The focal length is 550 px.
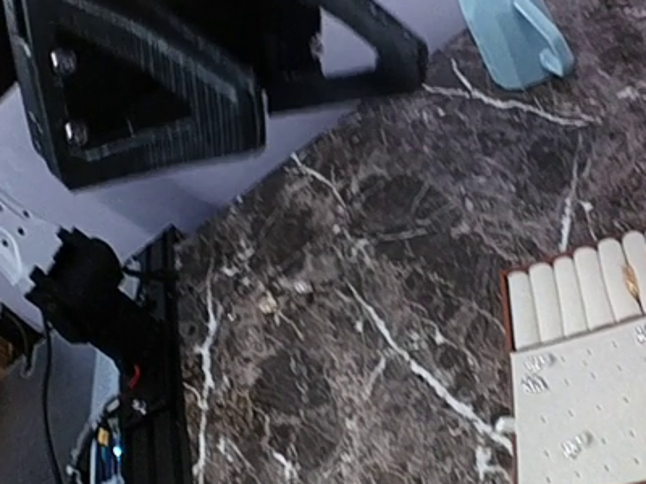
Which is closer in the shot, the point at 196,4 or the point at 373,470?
the point at 196,4

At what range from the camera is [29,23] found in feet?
0.412

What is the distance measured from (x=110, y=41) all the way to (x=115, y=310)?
43.4cm

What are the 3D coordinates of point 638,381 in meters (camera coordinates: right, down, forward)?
(0.156, 0.070, 0.238)

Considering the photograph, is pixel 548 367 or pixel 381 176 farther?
pixel 381 176

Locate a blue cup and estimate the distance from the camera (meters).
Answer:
(514, 21), 0.441 meters

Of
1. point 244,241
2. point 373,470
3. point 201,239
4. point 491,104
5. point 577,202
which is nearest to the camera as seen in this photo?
point 373,470

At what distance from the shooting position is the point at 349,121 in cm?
63.7

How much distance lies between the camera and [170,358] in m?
0.519

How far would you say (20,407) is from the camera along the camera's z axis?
2.102ft

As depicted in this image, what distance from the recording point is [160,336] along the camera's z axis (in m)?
0.542

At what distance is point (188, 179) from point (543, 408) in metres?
0.549

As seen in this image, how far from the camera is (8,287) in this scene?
0.711 metres

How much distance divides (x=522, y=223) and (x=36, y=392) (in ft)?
2.005

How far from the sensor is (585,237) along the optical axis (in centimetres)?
34.2

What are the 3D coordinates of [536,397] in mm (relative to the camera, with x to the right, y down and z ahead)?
(111, 82, 267)

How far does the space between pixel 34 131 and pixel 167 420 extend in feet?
1.193

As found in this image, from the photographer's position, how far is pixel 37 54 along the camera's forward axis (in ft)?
0.426
